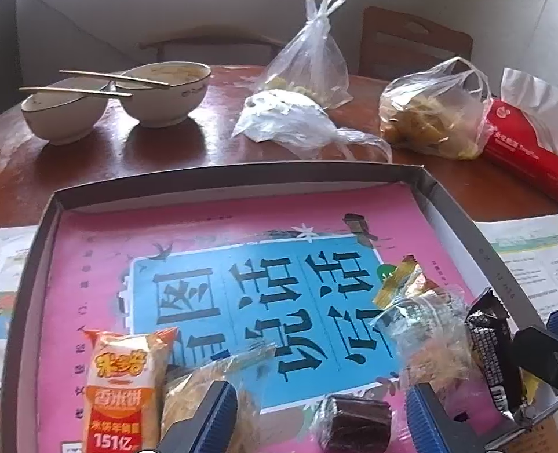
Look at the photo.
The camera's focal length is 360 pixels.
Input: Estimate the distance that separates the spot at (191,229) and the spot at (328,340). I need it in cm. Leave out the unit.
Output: 12.3
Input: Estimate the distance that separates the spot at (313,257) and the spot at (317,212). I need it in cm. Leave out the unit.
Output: 5.0
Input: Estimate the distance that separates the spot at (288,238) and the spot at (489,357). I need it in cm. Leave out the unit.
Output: 15.2
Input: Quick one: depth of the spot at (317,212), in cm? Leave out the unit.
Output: 27.7
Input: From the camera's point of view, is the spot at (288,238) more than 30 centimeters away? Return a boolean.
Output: false
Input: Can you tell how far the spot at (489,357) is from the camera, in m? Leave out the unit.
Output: 0.149
